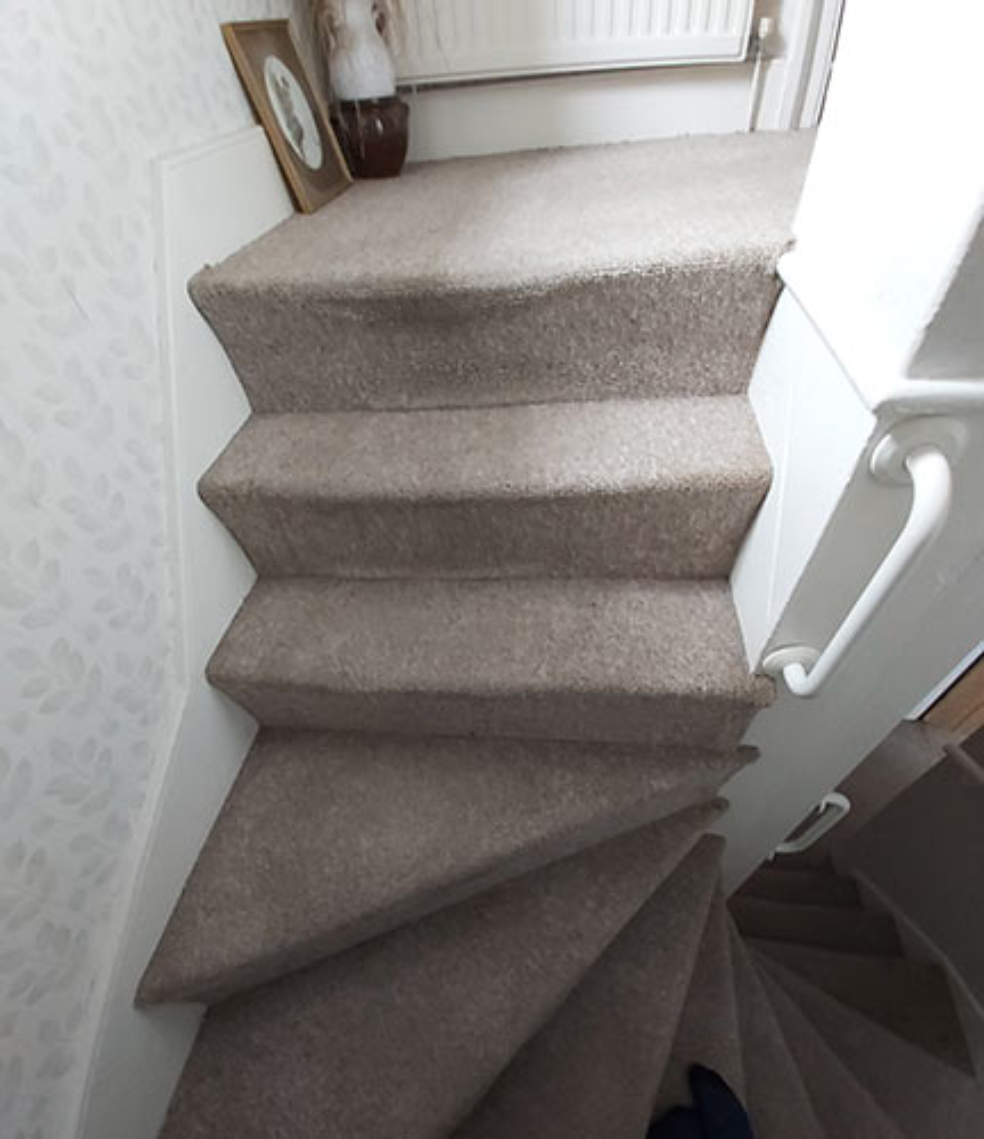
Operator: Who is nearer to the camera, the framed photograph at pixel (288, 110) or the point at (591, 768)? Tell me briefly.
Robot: The point at (591, 768).
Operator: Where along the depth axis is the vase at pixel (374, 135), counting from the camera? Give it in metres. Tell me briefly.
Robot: About 1.331 metres.
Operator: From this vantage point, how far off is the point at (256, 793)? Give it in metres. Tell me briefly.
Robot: Its depth is about 1.079 metres.
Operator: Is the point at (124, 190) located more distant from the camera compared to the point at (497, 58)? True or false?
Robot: false
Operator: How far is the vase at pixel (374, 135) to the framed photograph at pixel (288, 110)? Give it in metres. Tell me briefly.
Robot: 0.187 metres
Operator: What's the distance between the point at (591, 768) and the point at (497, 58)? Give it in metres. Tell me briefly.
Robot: approx 1.363 metres
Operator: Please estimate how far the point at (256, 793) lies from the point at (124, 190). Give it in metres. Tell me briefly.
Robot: That's roughly 0.877 metres.
